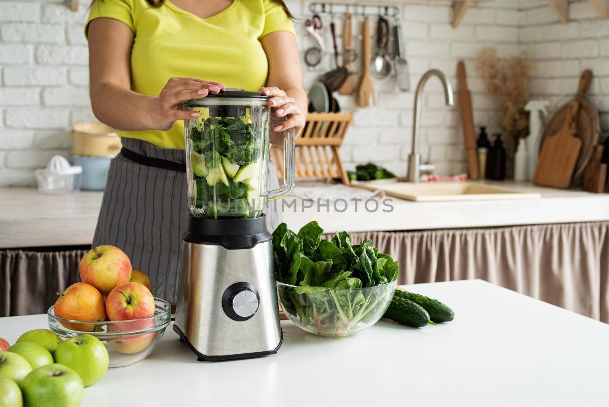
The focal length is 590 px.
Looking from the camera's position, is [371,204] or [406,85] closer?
[371,204]

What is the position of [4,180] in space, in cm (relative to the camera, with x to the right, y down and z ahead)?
(-118, -9, 234)

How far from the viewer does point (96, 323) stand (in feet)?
2.50

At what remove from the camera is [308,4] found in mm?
2568

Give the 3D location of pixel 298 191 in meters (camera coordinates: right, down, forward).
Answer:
(-0.02, -0.04, 2.24)

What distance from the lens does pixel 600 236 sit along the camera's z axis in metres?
2.29

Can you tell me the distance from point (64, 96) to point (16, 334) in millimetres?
1638

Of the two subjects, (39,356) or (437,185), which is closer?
(39,356)

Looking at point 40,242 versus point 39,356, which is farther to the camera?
point 40,242

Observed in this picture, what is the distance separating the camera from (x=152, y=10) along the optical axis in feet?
4.25

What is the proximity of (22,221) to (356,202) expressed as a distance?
41.5 inches

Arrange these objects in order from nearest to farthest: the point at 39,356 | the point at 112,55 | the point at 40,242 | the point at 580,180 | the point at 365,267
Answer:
the point at 39,356 < the point at 365,267 < the point at 112,55 < the point at 40,242 < the point at 580,180

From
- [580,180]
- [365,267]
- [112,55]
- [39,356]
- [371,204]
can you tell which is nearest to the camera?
[39,356]

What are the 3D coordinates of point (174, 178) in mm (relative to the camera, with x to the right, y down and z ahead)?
(-294, -57, 1344)

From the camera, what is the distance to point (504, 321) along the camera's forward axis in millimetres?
1017

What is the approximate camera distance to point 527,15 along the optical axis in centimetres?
288

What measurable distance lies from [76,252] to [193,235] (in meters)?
1.12

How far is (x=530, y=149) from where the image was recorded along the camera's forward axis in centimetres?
276

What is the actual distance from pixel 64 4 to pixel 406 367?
208 centimetres

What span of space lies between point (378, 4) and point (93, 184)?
1454mm

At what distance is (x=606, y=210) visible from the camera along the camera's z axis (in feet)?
7.39

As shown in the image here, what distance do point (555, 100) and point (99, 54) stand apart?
219 cm

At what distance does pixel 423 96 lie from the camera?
2795mm
